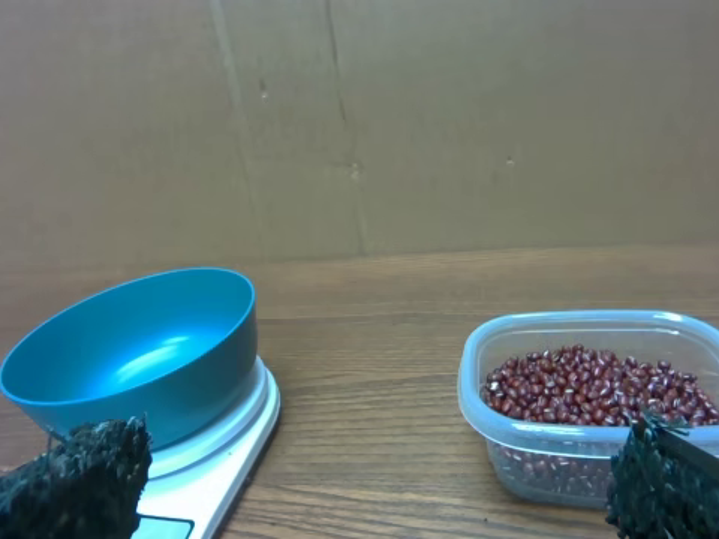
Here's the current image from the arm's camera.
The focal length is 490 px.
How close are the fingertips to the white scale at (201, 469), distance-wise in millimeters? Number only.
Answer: 270
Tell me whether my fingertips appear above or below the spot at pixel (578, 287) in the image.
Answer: below
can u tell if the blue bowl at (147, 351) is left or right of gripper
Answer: left
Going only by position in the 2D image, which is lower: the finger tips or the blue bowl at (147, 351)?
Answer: the finger tips
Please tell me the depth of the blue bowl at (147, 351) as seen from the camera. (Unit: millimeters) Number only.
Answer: 409
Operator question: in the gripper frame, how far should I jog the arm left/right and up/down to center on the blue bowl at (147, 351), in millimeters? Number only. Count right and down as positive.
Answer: [-206, 163]
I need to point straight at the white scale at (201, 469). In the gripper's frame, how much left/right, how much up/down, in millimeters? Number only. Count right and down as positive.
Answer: [-123, 180]
